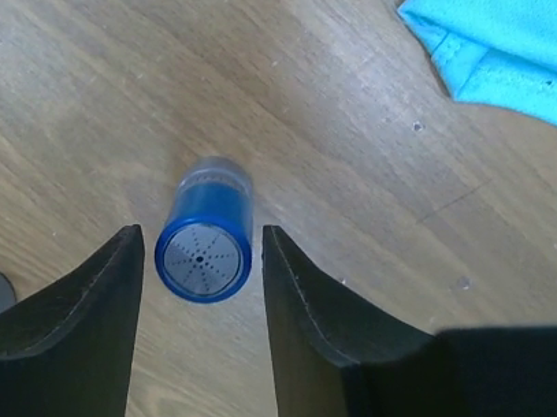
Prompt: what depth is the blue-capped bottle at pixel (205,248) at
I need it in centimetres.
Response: About 14.8 centimetres.

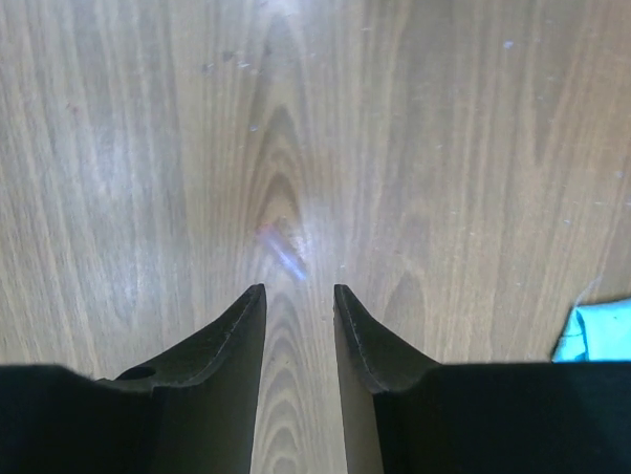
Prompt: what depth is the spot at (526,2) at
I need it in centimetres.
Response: About 18.6 centimetres.

